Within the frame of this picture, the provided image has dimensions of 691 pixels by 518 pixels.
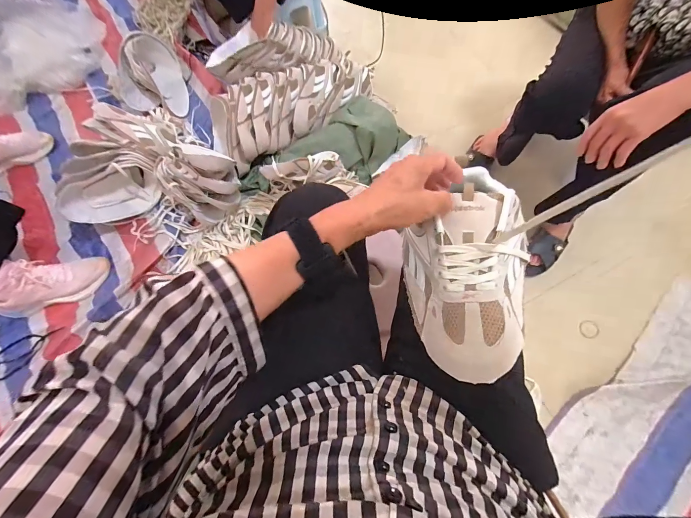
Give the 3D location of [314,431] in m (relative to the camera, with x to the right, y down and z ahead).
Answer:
(-0.029, 0.161, 0.276)

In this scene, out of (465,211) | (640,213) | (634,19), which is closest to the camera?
(465,211)

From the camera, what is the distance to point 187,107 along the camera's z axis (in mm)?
1037

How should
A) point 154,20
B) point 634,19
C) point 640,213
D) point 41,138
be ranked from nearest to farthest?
point 634,19 → point 640,213 → point 41,138 → point 154,20

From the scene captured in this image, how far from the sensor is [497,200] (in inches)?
12.46

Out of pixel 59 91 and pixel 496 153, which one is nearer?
pixel 496 153

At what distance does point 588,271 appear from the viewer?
78.9 cm

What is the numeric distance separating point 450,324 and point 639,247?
804 millimetres

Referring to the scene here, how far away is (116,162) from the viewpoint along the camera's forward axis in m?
0.77

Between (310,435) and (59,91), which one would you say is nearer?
(310,435)

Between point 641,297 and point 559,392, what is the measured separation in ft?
1.12

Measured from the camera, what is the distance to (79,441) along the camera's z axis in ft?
0.50

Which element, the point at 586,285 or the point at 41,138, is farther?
the point at 41,138

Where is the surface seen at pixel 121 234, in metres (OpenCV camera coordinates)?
(-0.657, -0.073, 0.864)

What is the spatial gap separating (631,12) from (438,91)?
63.5 centimetres

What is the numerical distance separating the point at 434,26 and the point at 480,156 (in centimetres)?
59.8

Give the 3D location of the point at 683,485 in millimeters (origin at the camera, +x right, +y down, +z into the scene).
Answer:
(715, 479, 623)

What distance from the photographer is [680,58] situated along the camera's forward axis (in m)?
0.60

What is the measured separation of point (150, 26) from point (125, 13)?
200 mm

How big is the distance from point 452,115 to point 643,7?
0.61 meters

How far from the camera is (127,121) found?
0.78m

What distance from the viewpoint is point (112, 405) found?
0.17 meters

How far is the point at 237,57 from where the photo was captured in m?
0.87
